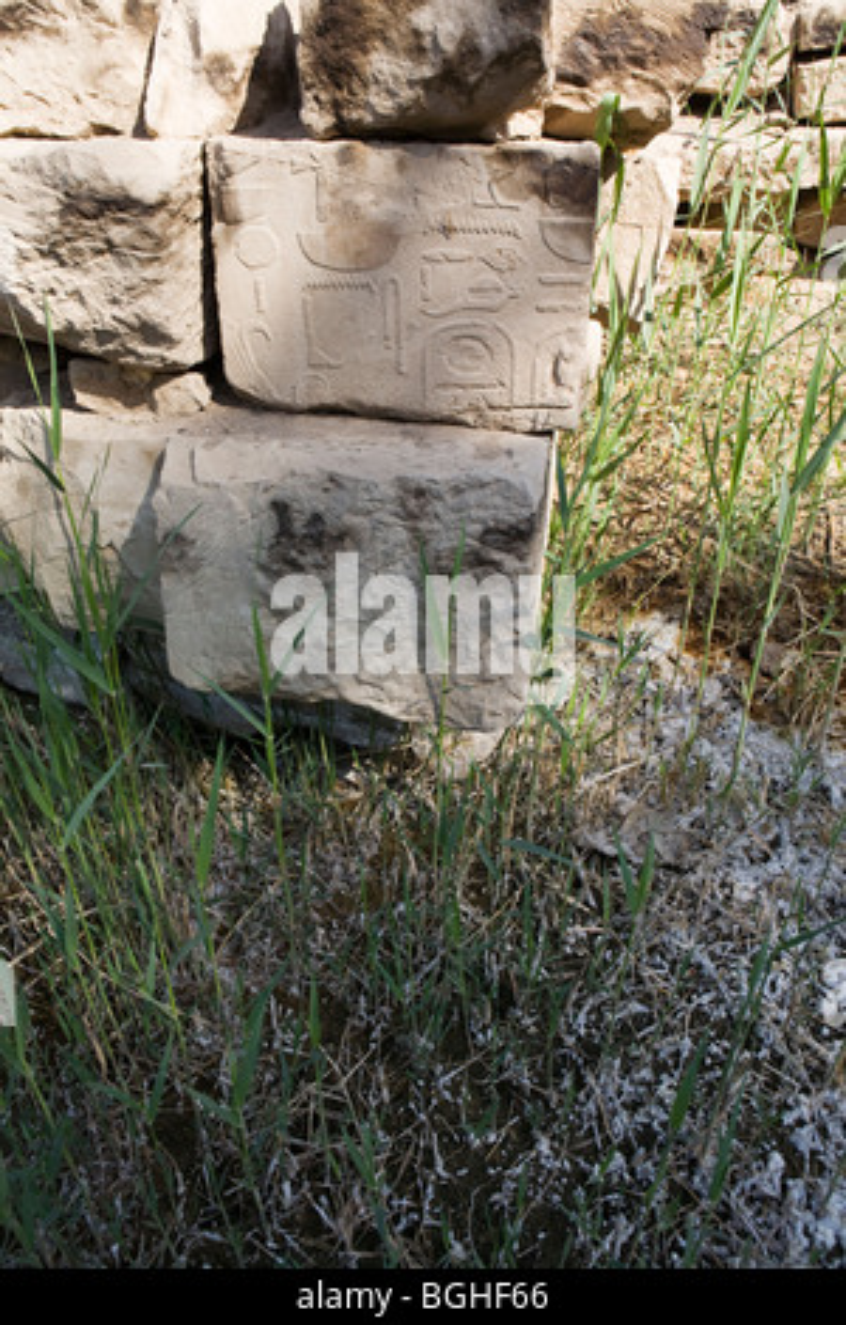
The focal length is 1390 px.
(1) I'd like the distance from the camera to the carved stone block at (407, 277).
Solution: In this image, the depth of the carved stone block at (407, 277) is roughly 192 cm.
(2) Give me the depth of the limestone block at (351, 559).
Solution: The z-distance from the camera to the limestone block at (351, 559) is 193 cm.
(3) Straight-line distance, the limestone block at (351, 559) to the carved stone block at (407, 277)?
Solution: The real-world distance between the limestone block at (351, 559) and the carved stone block at (407, 277) is approximately 40 cm.
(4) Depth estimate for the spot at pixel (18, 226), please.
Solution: The spot at pixel (18, 226) sits 192 cm from the camera.
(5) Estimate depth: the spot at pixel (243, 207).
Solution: The spot at pixel (243, 207) is at a depth of 192 cm.
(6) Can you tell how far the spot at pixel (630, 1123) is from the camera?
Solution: The spot at pixel (630, 1123) is at a depth of 176 cm.
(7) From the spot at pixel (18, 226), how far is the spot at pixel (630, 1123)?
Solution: From the spot at pixel (18, 226) to the spot at pixel (630, 1123) it is 145 cm.
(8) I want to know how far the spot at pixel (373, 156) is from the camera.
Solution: Measured from the camera, the spot at pixel (373, 156) is 186 cm away.
